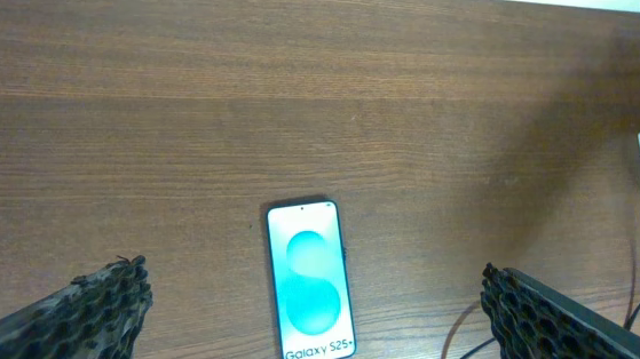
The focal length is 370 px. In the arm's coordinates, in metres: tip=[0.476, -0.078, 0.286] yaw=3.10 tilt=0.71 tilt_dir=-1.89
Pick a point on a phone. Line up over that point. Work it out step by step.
Phone: pixel (306, 244)
Where the gripper would land: (253, 248)
Gap right in the image ≈ 0.053 m
Gap up in the image ≈ 0.005 m
Image right, in the arm's axes = (cos(yaw), sin(yaw)) = (cos(3.10), sin(3.10)) = (-0.999, 0.042)
Image up, in the arm's axes = (-sin(yaw), cos(yaw)) = (-0.042, -0.999)
Move = gap right * image right + gap up * image up = 0.053 * (-0.999, 0.042) + 0.005 * (-0.042, -0.999) = (-0.053, -0.003) m
New position = tip + move = (0.476, -0.078) + (-0.053, -0.003) = (0.423, -0.081) m
Distance to move = sqrt((-0.053)^2 + (-0.003)^2) = 0.053 m
Lined up before moving (within 0.02 m)? 0.053 >= 0.02, so no
